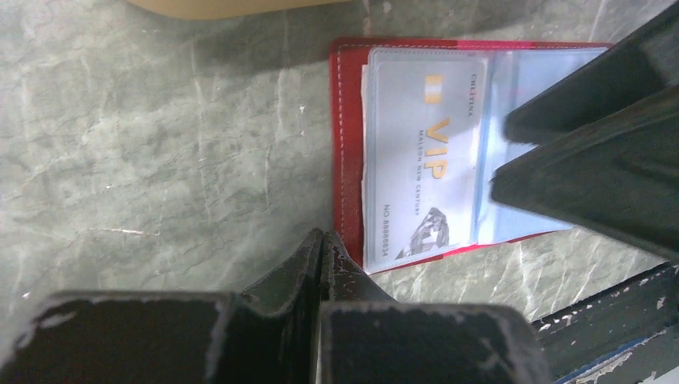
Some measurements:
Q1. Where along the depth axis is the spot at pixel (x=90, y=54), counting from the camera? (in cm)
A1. 10.6

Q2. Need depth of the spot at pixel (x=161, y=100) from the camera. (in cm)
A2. 11.7

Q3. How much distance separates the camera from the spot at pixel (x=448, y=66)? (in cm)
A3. 14.4

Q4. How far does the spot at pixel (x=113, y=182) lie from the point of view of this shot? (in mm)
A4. 118

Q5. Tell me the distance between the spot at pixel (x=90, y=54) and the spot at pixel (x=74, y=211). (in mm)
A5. 52

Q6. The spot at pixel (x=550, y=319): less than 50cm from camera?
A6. Yep.

